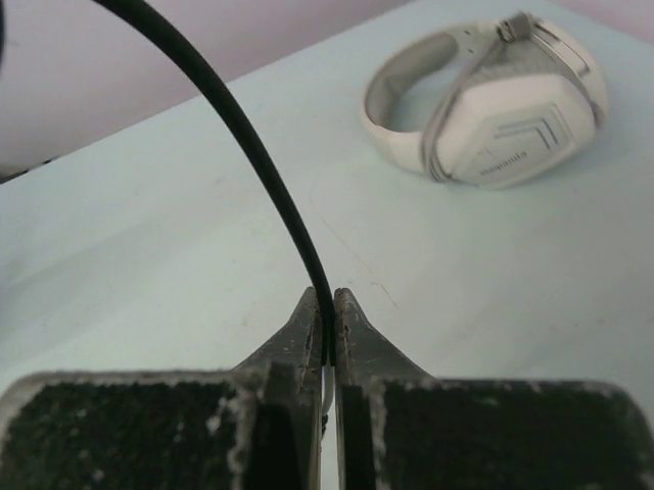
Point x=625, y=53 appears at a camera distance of 45.8 centimetres.
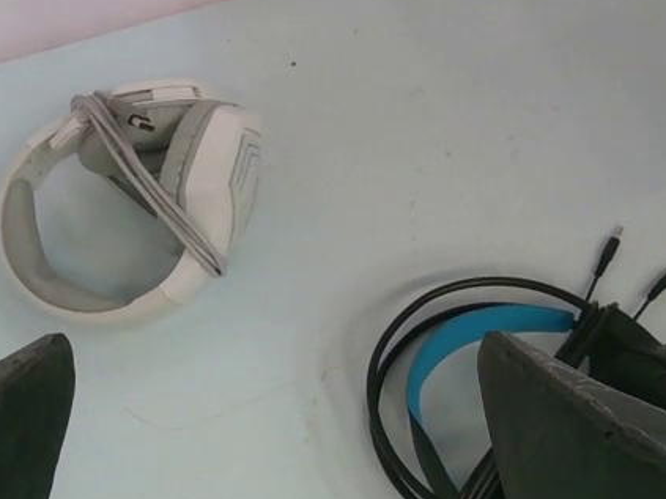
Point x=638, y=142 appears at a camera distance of 56.3 centimetres.
